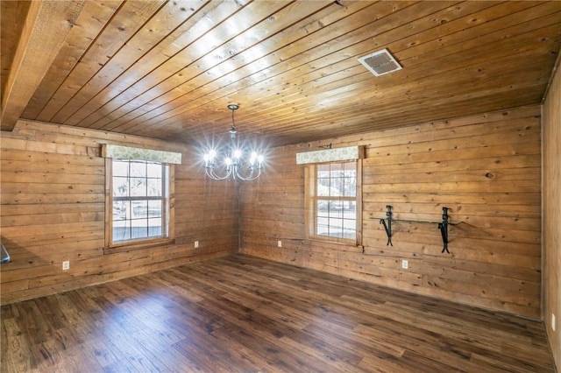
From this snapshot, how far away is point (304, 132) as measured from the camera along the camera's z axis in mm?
4422

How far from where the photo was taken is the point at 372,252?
14.0 ft

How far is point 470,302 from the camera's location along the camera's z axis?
341cm

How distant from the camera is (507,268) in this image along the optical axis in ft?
10.5

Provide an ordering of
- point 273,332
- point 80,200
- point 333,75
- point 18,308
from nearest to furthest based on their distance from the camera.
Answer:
point 333,75 → point 273,332 → point 18,308 → point 80,200

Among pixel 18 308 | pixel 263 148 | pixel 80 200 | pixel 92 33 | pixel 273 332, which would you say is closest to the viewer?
pixel 92 33

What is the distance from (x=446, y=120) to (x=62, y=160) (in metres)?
5.27

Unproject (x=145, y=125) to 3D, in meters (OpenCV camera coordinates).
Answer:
(-1.94, -0.87, 3.95)

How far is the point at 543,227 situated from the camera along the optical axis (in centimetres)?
292

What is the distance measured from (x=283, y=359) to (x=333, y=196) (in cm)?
300

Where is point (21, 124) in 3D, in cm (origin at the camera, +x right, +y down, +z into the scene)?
(-336, -80, 358)

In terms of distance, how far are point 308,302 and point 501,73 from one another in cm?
305

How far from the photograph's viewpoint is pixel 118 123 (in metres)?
3.85

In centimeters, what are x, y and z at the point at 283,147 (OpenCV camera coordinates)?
(6, -78, 553)

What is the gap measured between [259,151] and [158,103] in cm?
296

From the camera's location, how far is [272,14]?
4.86 ft

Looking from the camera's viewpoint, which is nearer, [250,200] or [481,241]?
[481,241]

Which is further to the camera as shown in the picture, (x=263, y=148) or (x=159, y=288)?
(x=263, y=148)

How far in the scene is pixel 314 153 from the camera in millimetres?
4902

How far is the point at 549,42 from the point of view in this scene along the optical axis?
5.78ft

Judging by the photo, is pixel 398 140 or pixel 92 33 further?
pixel 398 140

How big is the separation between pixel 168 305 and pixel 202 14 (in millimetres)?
3189

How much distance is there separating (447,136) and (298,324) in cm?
299
